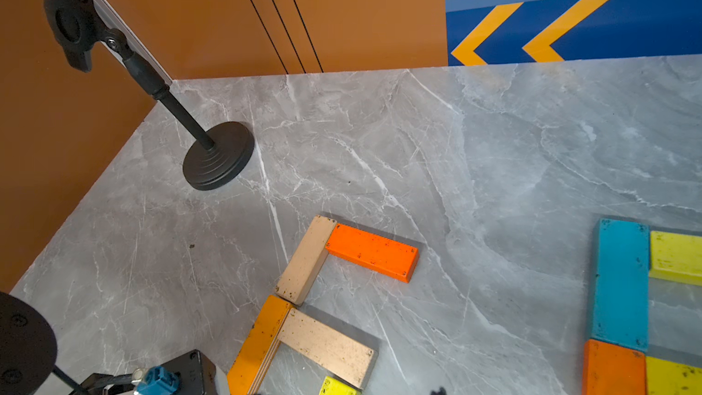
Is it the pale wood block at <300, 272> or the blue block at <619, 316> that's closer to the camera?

It looks like the blue block is nearer.

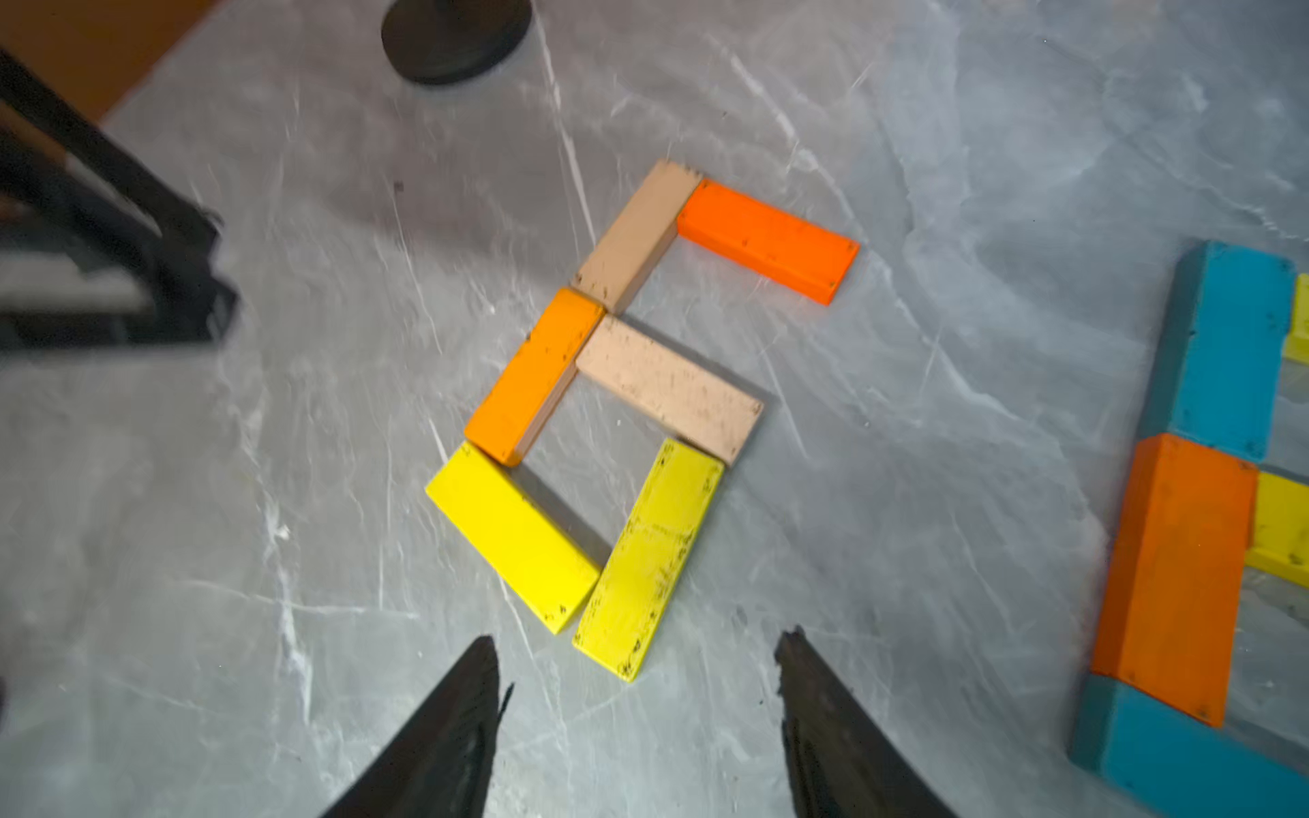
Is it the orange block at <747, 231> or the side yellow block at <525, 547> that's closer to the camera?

It looks like the side yellow block is nearer.

